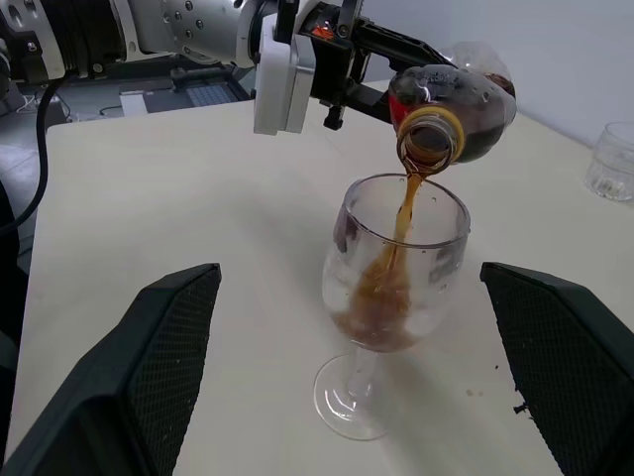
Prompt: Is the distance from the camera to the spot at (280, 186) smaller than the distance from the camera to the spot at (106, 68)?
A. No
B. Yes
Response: A

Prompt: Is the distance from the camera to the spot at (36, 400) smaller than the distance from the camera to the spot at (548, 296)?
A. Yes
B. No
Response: B

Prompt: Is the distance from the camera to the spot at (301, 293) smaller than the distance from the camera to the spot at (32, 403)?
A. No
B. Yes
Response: A

